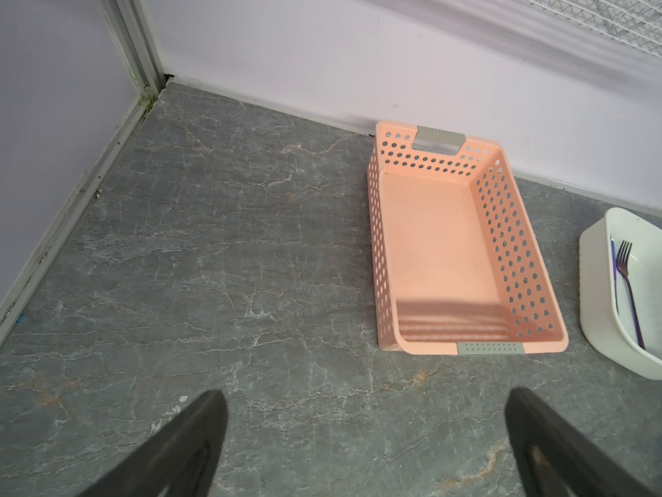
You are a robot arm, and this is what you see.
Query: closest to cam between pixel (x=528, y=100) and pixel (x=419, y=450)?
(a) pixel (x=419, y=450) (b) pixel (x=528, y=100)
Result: (a)
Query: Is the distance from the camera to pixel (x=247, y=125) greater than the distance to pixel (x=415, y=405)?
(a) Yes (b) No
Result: (a)
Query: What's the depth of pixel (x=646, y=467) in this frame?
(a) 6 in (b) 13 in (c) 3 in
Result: (b)
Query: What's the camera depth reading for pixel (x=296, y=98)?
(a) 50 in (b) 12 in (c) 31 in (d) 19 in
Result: (d)
